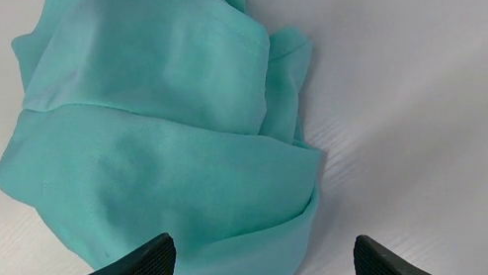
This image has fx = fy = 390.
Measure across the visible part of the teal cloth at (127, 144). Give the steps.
Actual size ≈ 16.9 cm
Endpoints: (8, 144), (305, 144)
Size in the image = 305 - 8 = 297 px
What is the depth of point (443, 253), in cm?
25.1
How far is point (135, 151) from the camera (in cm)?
18.5
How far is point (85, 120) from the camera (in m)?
0.19
